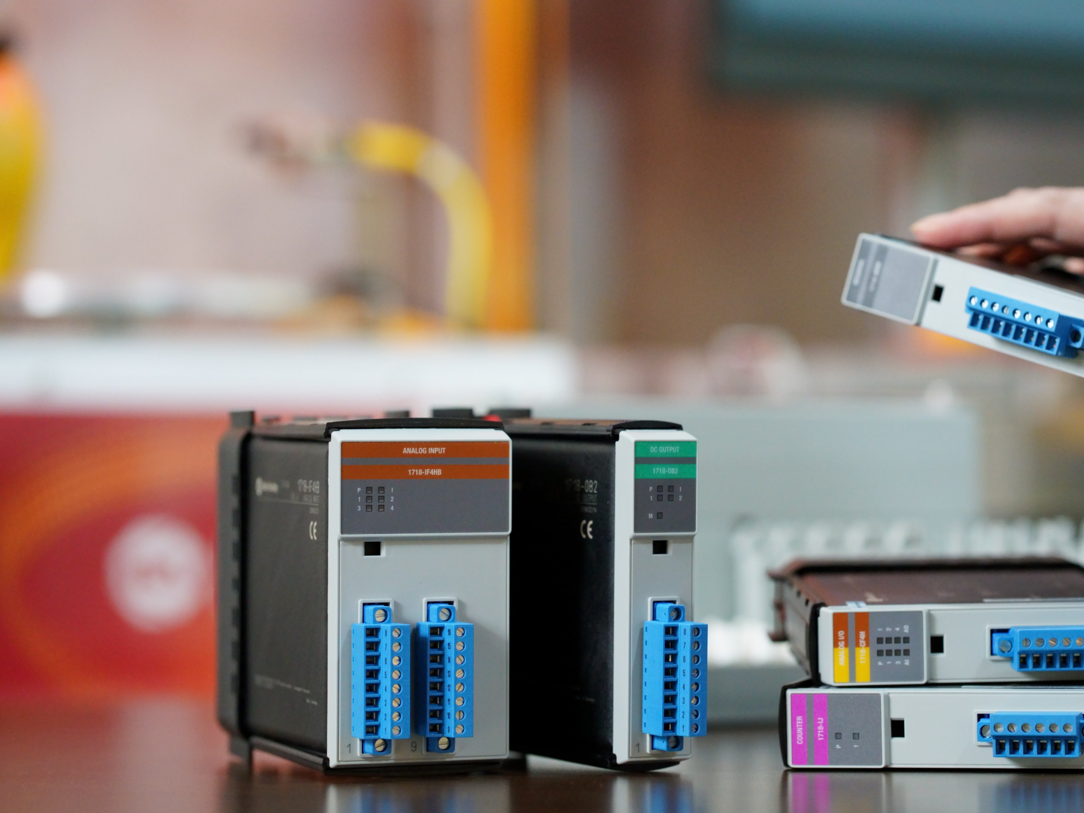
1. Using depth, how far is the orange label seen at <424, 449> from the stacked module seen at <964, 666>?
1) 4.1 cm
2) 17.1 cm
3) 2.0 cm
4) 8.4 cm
2
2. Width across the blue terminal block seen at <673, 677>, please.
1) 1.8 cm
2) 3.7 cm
1
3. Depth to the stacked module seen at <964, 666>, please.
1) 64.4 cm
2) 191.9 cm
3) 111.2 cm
1
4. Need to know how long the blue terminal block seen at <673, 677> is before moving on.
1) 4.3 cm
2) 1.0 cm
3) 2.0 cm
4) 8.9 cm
1
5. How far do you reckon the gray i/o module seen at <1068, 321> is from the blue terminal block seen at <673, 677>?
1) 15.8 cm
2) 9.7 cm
1
